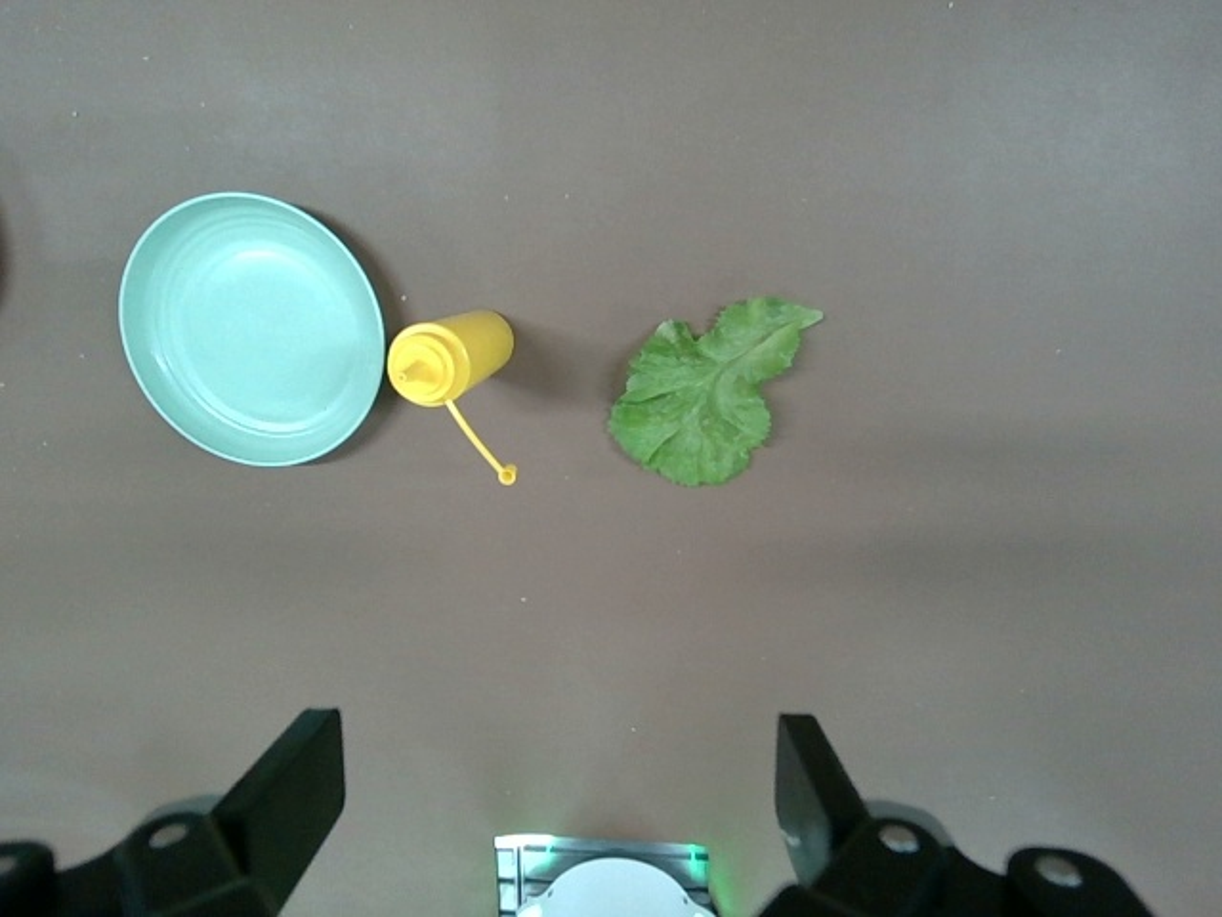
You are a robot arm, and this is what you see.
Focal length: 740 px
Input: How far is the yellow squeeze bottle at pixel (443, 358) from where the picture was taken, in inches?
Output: roughly 16.0 inches
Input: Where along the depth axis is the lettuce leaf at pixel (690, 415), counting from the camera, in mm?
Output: roughly 549 millimeters
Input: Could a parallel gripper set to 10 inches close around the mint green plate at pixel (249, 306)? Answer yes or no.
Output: yes
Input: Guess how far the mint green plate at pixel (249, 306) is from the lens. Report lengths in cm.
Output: roughly 55.0 centimeters
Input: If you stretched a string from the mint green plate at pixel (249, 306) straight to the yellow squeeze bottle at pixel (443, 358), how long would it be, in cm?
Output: roughly 23.8 centimeters
